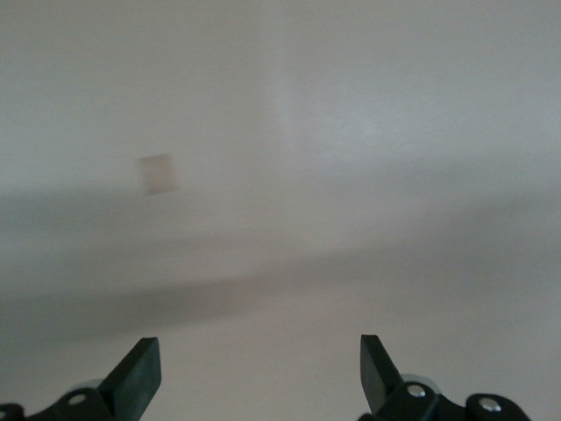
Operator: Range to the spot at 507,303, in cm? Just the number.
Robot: 36.4
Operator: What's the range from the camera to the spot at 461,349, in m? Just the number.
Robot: 0.360
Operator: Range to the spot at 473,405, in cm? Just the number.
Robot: 9.6
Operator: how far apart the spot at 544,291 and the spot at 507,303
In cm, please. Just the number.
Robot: 5.0
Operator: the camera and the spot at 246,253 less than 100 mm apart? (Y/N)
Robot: N
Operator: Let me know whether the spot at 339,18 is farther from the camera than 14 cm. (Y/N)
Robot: Y
